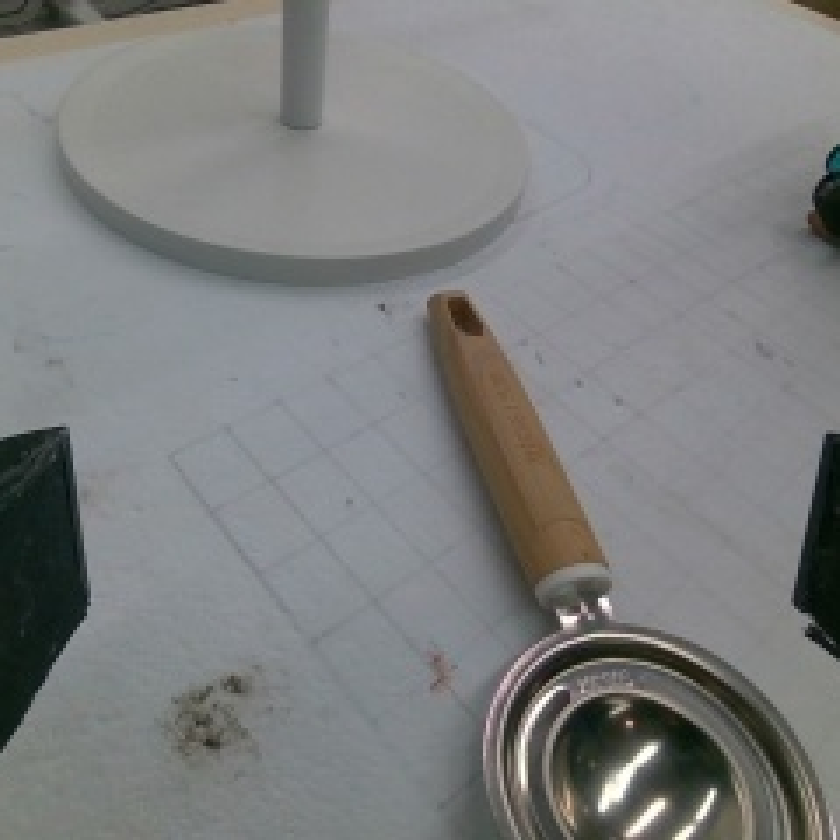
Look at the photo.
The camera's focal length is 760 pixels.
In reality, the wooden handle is 0.021 meters wide.
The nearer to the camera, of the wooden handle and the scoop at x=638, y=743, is the scoop.
